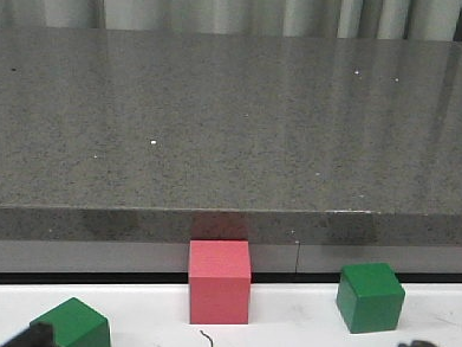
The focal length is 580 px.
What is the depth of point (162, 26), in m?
1.11
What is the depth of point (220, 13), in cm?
109.0
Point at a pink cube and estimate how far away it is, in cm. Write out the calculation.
Pixel: (219, 264)
Opposite edges: (219, 241), (219, 323)
Size in the image = 323 - 241 = 82 px
True size ≈ 8.3 cm
Depth = focal length × true size / size in the image = 580 × 8.3 / 82 = 58.7 cm
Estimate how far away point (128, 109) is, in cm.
77.8
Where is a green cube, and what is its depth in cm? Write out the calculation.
Pixel: (371, 294)
Opposite edges: (371, 263), (371, 331)
Size in the image = 331 - 263 = 68 px
True size ≈ 6.7 cm
Depth = focal length × true size / size in the image = 580 × 6.7 / 68 = 57.1 cm
